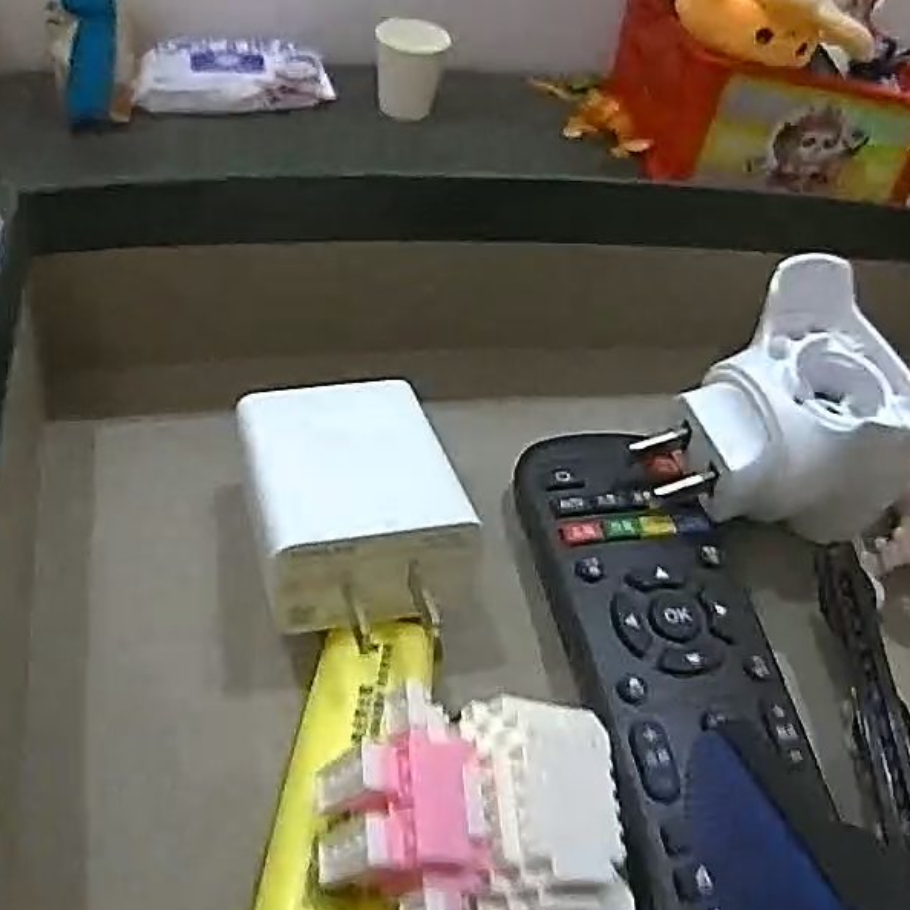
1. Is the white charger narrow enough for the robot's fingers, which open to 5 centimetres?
Yes.
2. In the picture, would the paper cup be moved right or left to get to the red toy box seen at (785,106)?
Right.
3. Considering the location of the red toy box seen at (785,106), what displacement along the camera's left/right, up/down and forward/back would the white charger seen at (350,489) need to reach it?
44.1 centimetres right, then 35.8 centimetres up, then 61.4 centimetres forward.
